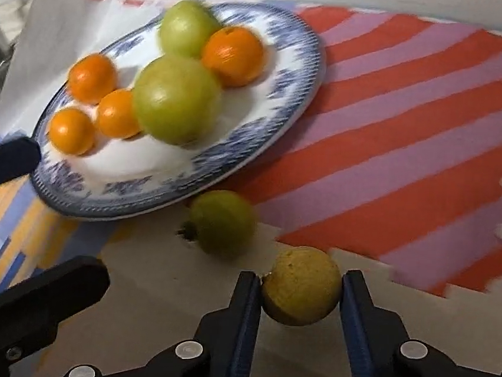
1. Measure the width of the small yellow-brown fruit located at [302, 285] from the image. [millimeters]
25 millimeters
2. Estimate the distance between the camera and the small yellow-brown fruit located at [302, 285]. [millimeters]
107 millimeters
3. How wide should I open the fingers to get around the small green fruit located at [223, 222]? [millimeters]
29 millimeters
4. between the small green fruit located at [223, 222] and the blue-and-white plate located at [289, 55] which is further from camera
the blue-and-white plate
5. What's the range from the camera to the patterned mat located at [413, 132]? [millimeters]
183 millimeters
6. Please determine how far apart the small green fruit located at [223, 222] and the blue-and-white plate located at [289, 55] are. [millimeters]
130 millimeters
